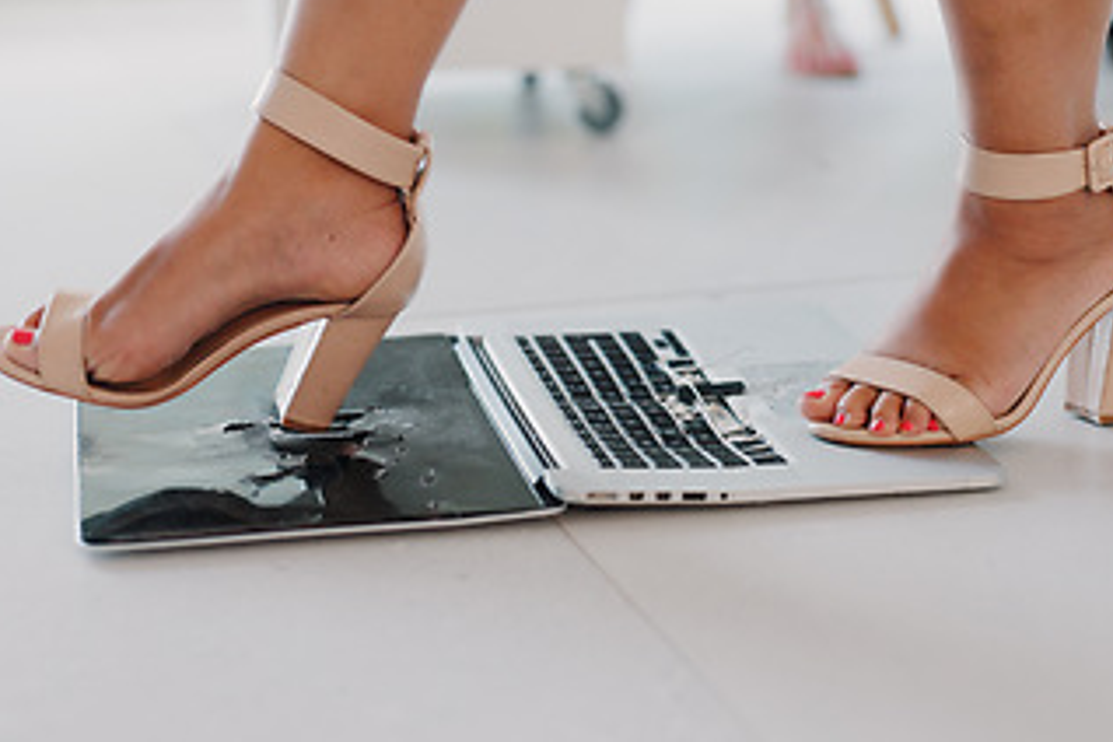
Please tell me the depth of the open laptop on floor at (498, 435) as seen from the camera. Round it.
=> It's 1.6 m away.
How far away from the viewer does the laptop keyboard sit? Round it.
=> Its depth is about 1.6 m.
depth from camera for the high heel sandal at (246, 330)
Round it.
=> That's 1.5 m.
From this vantage point, how far off is the spot at pixel (558, 414)? Round it.
=> That's 1.6 m.
depth from camera for the spot at pixel (1069, 187)
Round it.
=> That's 1.6 m.
is the camera less than 0.8 m away from the spot at pixel (957, 596)
=> no
The laptop keyboard at (645, 400) and the high heel sandal at (246, 330): distance? Round it.
=> Best guess: 0.2 m.
